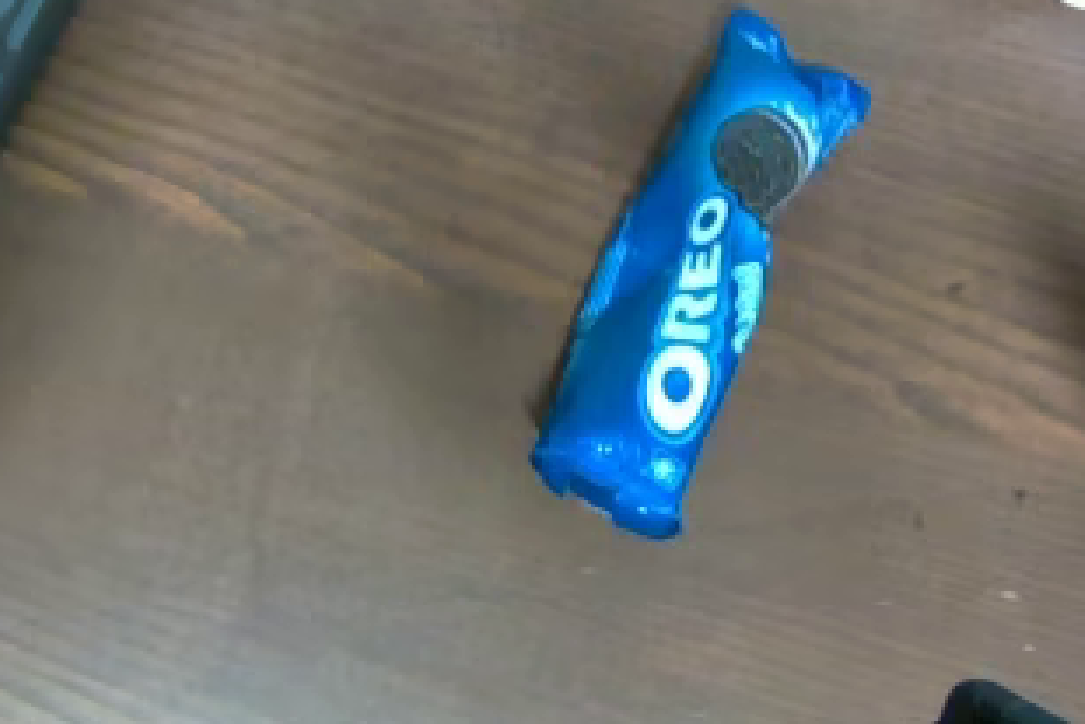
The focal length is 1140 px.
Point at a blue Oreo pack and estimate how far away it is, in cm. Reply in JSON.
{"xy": [673, 302], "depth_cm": 38.6}
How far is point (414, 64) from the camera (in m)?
0.444
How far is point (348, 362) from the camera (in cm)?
41.2
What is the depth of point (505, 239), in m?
0.424
